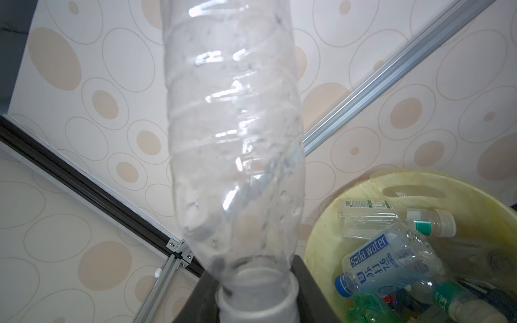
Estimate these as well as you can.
> Determine whether the white cap at (447, 221) or the blue-capped bottle at (397, 259) is closer to the camera.
blue-capped bottle
> How long is the blue-capped bottle at (397, 259) in reality (metres)? Roughly is fine.
0.16
